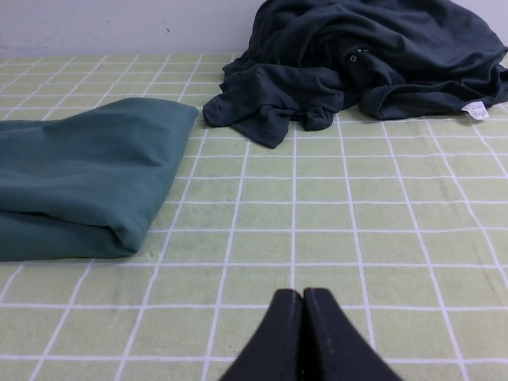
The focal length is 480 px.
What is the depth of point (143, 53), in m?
0.725
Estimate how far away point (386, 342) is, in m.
0.286
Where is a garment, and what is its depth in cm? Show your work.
Position in the image: (361, 63)
Edge pixels: (220, 83), (493, 32)
Apparent size = √((493 − 220)² + (83 − 32)²) = 278 px
True size ≈ 32.0 cm
Depth = focal length × true size / apparent size = 480 × 32.0 / 278 = 55.3 cm
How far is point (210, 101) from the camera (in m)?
0.538
